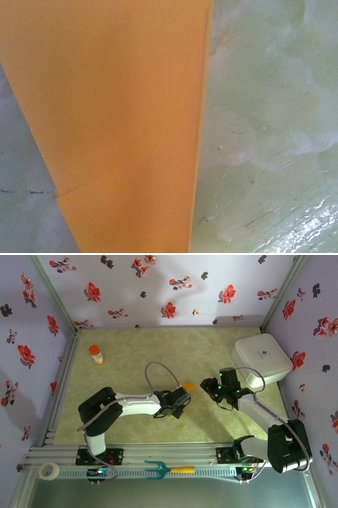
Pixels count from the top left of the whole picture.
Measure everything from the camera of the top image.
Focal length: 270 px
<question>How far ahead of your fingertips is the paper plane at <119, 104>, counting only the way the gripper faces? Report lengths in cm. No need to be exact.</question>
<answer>3 cm</answer>
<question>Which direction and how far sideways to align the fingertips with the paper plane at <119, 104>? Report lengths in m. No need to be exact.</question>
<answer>0.02 m left</answer>
